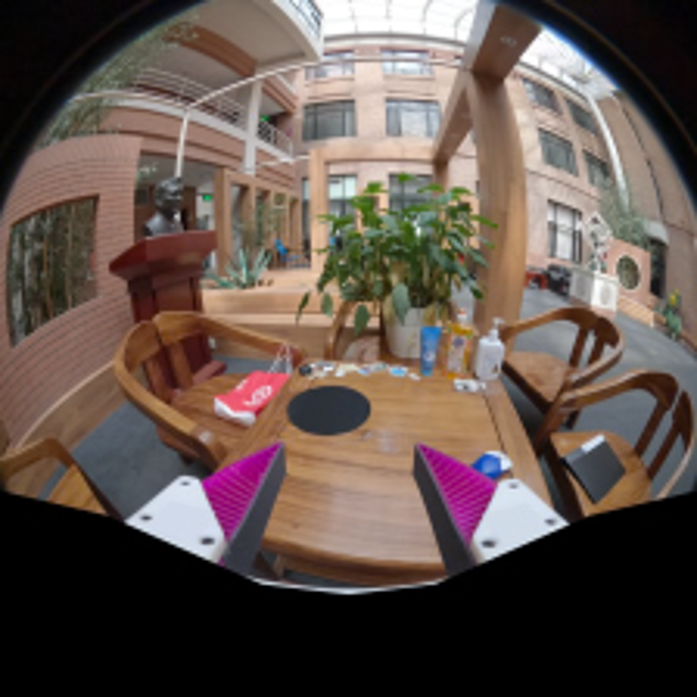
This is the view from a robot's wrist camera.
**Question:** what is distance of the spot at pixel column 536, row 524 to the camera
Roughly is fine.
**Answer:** 6 centimeters

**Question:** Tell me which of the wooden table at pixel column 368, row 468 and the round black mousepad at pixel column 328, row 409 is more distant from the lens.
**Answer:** the round black mousepad

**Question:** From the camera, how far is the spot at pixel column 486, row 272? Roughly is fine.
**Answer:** 169 centimeters

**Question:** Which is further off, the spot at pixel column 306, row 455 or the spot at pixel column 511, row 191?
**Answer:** the spot at pixel column 511, row 191

